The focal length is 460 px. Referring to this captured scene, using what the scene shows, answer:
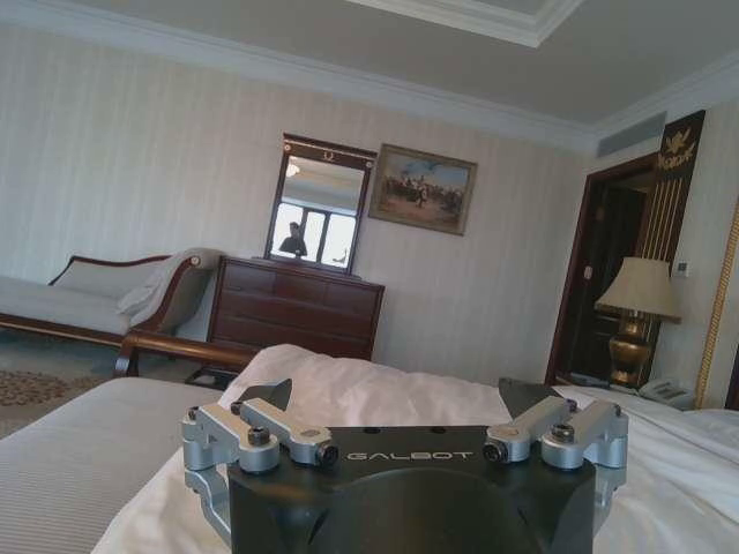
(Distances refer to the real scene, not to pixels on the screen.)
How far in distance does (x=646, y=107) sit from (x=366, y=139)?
6.640ft

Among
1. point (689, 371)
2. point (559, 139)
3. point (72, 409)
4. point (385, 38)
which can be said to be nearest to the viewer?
point (72, 409)

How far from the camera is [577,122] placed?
3758mm

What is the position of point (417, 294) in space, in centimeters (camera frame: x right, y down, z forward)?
(37.1, 9.4, 374.5)

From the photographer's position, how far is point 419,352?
3766 millimetres

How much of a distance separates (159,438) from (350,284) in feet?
6.943

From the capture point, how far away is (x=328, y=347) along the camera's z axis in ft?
10.511

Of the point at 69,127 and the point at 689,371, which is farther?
the point at 69,127

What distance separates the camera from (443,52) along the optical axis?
3035 millimetres

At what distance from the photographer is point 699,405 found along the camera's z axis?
230.3cm

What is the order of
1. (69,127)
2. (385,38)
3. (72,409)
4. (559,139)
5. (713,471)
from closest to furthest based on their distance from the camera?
(713,471) → (72,409) → (385,38) → (69,127) → (559,139)

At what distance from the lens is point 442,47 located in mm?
2970

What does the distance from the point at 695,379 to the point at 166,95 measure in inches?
155.46

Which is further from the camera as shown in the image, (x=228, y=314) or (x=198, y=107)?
(x=198, y=107)

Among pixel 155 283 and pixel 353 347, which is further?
pixel 353 347

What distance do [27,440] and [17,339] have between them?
2696 mm

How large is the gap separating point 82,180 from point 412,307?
2.734 m

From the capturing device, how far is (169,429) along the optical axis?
1.208 metres

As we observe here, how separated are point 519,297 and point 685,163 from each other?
1540 mm

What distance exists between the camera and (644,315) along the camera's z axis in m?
2.466

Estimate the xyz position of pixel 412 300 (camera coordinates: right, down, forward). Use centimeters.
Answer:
(33.3, 14.2, 374.3)

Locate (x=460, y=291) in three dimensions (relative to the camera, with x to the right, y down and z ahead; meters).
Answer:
(0.728, 0.067, 3.779)

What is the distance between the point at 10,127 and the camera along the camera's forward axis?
132.30 inches
